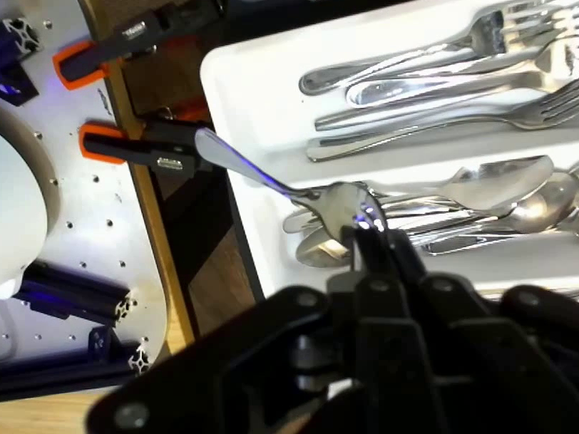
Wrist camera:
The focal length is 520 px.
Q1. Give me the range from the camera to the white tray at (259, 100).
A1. 14.7 in.

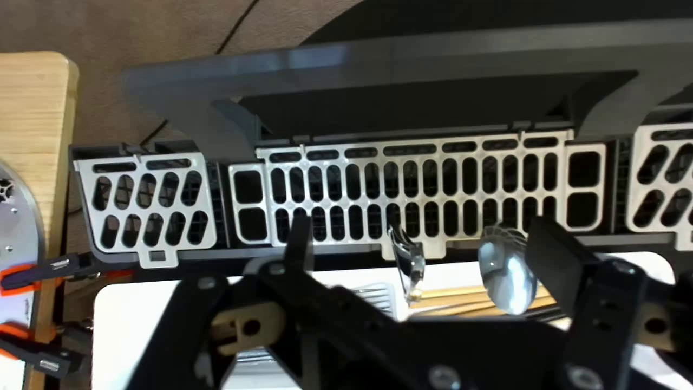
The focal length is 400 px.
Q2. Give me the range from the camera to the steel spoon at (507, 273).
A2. 8.1 in.

